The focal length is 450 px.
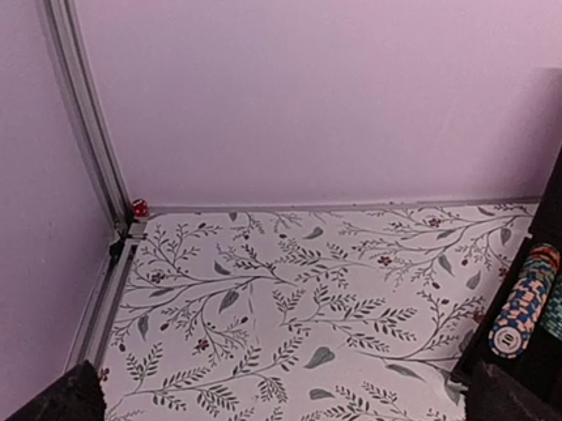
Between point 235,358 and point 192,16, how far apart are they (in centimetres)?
34.6

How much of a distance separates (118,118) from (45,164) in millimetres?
118

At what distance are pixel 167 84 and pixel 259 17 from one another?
13.0 cm

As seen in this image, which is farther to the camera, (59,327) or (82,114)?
(82,114)

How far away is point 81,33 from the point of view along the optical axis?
431 millimetres

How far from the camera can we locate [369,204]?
0.570m

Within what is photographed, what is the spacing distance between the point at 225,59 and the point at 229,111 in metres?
0.065

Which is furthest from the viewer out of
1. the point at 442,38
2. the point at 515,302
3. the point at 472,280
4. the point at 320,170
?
the point at 320,170

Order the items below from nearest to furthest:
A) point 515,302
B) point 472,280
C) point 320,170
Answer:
1. point 515,302
2. point 472,280
3. point 320,170

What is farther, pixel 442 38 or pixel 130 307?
pixel 130 307

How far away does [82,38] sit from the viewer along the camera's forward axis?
0.437 m

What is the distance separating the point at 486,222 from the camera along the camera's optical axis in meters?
0.532

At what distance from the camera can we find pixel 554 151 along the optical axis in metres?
0.518

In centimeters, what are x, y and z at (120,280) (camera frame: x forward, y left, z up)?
(49.8, 18.7, -8.4)

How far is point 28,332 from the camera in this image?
0.381 meters

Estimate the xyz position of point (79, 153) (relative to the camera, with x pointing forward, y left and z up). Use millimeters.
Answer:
(491, 241, 64)

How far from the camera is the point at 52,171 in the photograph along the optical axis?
1.433ft

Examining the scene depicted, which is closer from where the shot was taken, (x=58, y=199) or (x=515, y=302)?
(x=515, y=302)

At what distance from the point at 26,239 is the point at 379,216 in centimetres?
40.8

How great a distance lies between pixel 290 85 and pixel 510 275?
0.314m

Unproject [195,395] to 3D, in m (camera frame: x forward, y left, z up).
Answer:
(0.393, 0.080, -0.176)

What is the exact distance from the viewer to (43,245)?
0.419 metres

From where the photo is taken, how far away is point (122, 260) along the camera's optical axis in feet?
1.727
